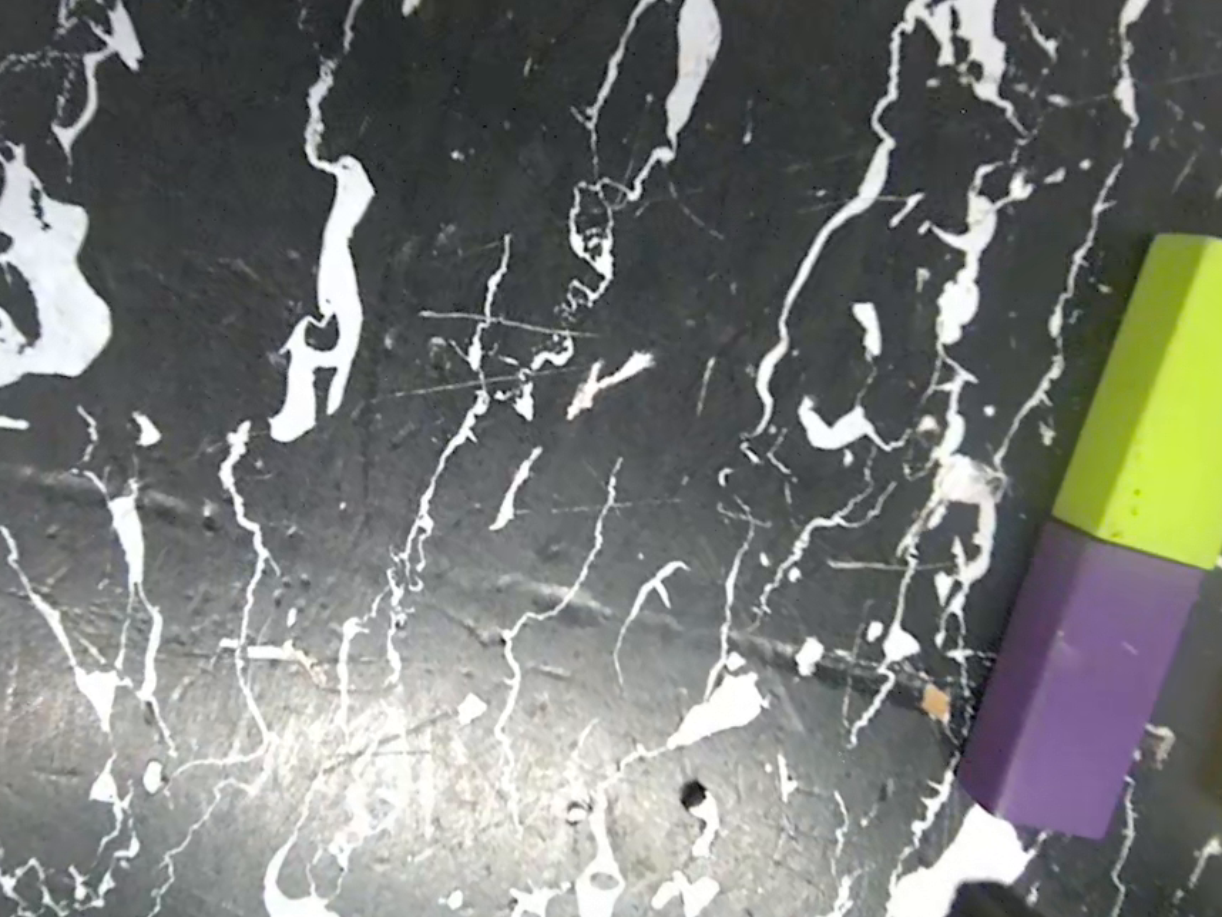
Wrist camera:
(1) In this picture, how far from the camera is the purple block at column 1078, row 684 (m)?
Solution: 0.203
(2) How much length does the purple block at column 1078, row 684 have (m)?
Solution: 0.061
